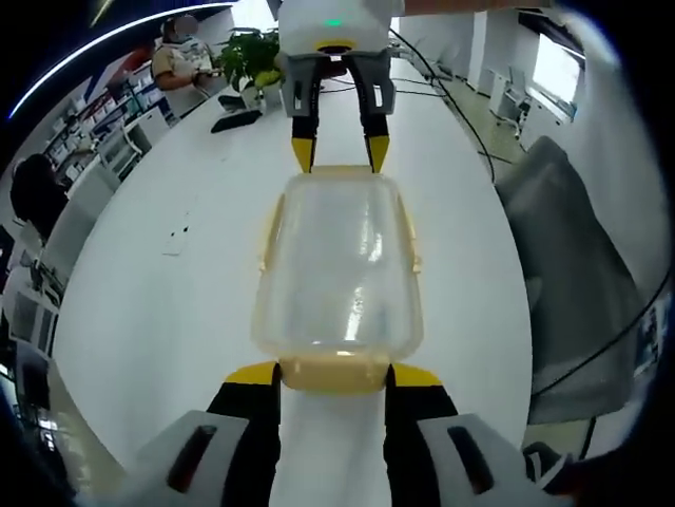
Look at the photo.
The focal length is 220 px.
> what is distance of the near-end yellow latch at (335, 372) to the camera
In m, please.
0.112 meters, roughly.
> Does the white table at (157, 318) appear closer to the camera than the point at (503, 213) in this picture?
Yes.
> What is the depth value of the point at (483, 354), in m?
Somewhere near 0.210 meters.
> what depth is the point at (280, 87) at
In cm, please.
51.7 centimeters from the camera.
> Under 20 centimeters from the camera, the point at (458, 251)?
No.
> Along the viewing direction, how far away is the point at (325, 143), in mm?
That's 433 millimeters.
